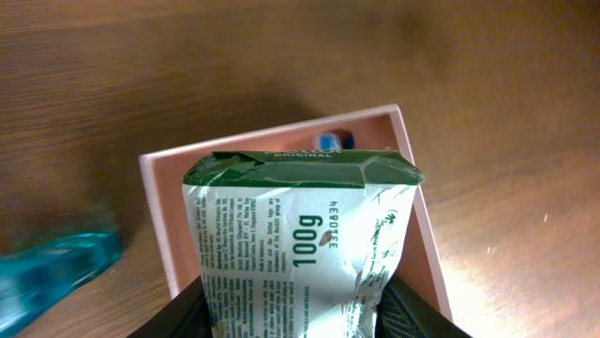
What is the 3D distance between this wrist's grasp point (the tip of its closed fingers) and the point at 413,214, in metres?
0.188

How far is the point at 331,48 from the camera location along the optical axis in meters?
0.338

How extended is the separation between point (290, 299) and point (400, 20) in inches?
15.28

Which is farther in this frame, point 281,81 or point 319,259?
point 281,81

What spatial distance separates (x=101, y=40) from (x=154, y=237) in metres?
0.182

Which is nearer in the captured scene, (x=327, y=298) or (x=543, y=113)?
(x=327, y=298)

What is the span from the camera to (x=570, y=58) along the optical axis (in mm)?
453

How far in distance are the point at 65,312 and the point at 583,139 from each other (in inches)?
25.86

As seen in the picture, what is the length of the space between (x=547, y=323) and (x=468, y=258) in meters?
0.149

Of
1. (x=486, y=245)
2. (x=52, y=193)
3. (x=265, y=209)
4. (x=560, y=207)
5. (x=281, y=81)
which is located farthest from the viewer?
(x=560, y=207)

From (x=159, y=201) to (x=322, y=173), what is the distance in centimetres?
15.6

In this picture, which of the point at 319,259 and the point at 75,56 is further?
the point at 75,56

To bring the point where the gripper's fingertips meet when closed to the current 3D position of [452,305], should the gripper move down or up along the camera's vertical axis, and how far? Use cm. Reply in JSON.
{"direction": "down", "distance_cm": 12.2}

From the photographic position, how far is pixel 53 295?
0.146 m

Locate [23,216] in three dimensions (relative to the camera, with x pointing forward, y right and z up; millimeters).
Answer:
(241, -222, -37)

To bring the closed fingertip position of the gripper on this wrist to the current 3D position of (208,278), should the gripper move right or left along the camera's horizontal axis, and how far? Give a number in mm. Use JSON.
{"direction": "left", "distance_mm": 20}

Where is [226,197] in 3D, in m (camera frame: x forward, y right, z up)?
(0.064, -0.016, -0.006)

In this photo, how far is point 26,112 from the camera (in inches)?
9.81

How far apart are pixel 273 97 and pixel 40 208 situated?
0.222 metres

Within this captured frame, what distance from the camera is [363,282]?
7.1 centimetres

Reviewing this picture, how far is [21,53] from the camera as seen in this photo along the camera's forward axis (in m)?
0.253

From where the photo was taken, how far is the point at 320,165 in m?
0.069

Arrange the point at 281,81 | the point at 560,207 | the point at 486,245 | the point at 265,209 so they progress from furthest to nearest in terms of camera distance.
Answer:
the point at 560,207 > the point at 486,245 > the point at 281,81 > the point at 265,209

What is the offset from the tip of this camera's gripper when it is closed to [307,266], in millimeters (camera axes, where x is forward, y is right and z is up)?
(-26, 3, 12)

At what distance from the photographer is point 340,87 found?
0.336 metres

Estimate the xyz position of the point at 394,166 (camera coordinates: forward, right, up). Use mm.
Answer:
(69, 21, 1)

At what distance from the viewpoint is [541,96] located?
16.81 inches
